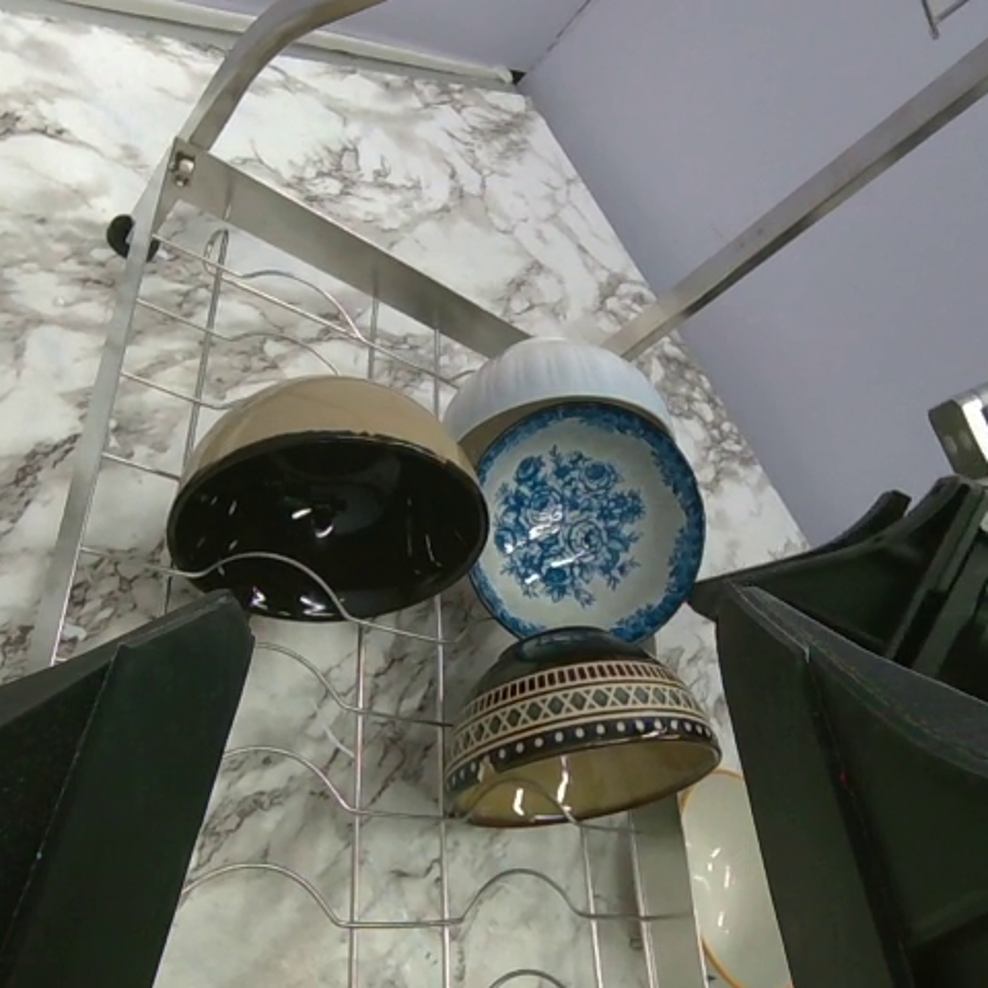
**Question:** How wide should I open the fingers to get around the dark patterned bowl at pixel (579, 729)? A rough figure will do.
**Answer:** 10 cm.

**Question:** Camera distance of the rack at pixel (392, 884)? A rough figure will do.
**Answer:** 34 cm.

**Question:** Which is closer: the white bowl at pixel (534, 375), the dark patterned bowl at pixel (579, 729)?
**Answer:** The dark patterned bowl.

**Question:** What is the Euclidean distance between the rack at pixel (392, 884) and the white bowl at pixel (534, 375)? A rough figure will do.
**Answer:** 23 cm.

